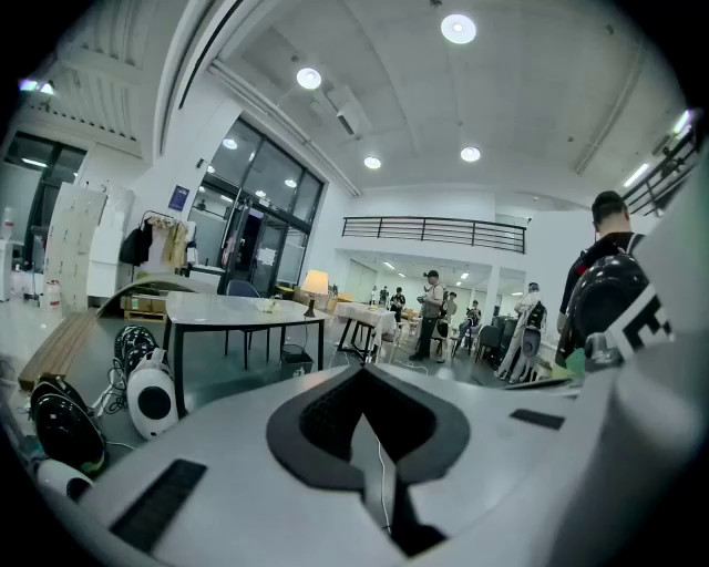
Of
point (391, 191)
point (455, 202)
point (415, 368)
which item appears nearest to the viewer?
point (415, 368)

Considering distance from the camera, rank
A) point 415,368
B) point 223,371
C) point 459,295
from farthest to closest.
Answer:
point 459,295 → point 415,368 → point 223,371

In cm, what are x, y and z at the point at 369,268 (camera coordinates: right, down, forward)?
(56.3, -60.7, 722.5)

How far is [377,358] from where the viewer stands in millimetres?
2463

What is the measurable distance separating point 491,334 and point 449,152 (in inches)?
182.49

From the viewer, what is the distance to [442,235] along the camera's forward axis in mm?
4561

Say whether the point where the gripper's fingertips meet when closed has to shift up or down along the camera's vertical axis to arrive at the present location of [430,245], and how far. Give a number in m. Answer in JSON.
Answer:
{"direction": "up", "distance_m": 1.151}

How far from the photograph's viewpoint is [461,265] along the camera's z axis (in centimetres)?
452.4

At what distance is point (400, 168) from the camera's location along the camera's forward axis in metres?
4.638

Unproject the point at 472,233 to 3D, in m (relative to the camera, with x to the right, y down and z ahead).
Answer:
(3.304, -1.411, 4.120)

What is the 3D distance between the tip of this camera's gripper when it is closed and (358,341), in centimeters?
314.0

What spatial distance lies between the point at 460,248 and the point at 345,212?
4.338 metres

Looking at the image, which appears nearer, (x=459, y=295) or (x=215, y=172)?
(x=215, y=172)

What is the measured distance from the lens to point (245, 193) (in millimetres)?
3361

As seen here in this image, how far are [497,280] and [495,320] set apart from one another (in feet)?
3.803

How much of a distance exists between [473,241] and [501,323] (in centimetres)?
238.9

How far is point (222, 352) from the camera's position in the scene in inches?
58.26

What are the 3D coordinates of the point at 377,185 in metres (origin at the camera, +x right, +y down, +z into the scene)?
(0.769, -3.616, 5.696)

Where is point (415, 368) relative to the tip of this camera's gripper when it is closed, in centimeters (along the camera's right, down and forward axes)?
(88.4, 123.8, 216.8)

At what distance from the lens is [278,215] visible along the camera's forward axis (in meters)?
4.301

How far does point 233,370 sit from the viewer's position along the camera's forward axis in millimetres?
1276

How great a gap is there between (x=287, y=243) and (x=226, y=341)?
3.918 meters

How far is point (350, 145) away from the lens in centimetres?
425.2

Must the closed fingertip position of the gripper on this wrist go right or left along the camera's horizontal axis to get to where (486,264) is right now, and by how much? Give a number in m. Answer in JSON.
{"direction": "right", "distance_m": 3.507}

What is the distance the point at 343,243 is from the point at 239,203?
3.623m

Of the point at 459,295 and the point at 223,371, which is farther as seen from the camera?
the point at 459,295

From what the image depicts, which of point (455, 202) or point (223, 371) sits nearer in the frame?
point (223, 371)
